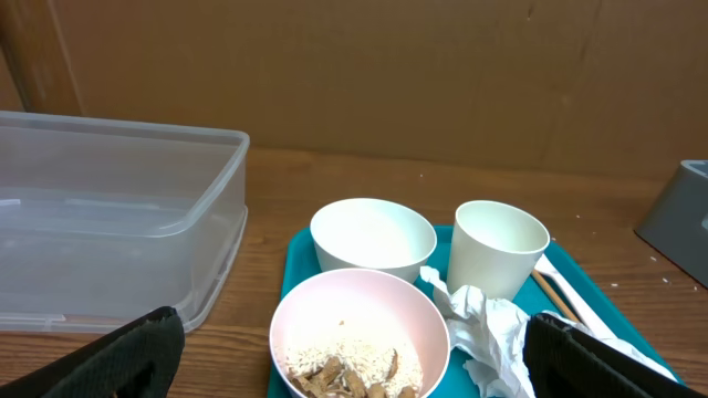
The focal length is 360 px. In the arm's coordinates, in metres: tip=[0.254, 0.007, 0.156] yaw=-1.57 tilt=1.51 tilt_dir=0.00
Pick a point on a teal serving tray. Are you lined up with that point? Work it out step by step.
Teal serving tray: pixel (532, 299)
Going straight down, the gripper lands: below the image
Gap right in the image ≈ 0.188 m
Gap up in the image ≈ 0.187 m
Image right, in the arm's axes = (cos(yaw), sin(yaw)) = (cos(-1.57), sin(-1.57)) = (0.001, -1.000)
Image up, in the arm's axes = (-sin(yaw), cos(yaw)) = (1.000, 0.001)
Move = gap right · image right + gap up · image up = 0.188 · (0.001, -1.000) + 0.187 · (1.000, 0.001) = (0.187, -0.188) m
Goal = tip + move = (0.254, 0.007) + (0.187, -0.188) = (0.441, -0.181) m
Distance to move = √(0.187² + (-0.188)²) = 0.265 m
Lined up (within 0.02 m)? 0.265 ≥ 0.02, so no
